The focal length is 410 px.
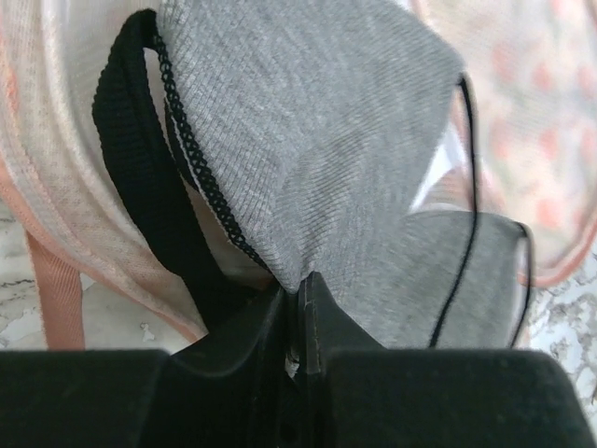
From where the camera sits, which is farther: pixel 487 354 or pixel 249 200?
pixel 249 200

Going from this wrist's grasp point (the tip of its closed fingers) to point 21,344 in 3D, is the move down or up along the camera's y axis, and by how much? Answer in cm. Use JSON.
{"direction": "down", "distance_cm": 2.2}

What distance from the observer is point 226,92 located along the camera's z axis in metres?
0.12

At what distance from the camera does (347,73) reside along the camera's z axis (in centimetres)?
15.2

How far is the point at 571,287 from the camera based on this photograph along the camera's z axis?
0.33 metres

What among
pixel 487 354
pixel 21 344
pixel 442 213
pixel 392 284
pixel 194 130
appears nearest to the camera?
pixel 487 354

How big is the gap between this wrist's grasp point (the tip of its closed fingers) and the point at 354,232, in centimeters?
3.2

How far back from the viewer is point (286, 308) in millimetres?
104

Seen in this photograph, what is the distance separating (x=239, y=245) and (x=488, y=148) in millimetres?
192

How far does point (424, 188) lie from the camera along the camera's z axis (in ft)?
0.67

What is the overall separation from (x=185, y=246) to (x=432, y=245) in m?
0.13

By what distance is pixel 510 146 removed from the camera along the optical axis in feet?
0.85

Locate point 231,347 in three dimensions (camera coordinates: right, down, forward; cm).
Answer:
(-1.3, 2.4, 7.8)

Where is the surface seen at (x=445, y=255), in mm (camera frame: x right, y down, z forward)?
(78, 17, 212)

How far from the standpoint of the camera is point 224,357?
2.88 inches

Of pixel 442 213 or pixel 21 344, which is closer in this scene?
pixel 21 344

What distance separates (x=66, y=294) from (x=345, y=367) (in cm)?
14.4

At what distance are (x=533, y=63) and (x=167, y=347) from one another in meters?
0.28

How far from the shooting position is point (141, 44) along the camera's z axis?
0.11m

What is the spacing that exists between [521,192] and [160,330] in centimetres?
24.5

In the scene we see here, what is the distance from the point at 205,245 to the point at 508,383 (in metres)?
0.11

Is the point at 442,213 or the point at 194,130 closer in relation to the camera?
the point at 194,130

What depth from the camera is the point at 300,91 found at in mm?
140

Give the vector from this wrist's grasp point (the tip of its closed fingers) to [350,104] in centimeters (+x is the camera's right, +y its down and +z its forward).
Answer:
(2.1, -6.6, 0.5)

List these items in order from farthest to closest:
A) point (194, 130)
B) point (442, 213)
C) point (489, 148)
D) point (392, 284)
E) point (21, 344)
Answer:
point (489, 148), point (442, 213), point (392, 284), point (21, 344), point (194, 130)

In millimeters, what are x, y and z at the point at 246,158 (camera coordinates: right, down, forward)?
(-16, -20, 125)

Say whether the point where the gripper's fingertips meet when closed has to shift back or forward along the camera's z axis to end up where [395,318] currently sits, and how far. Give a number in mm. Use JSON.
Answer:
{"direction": "forward", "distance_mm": 43}
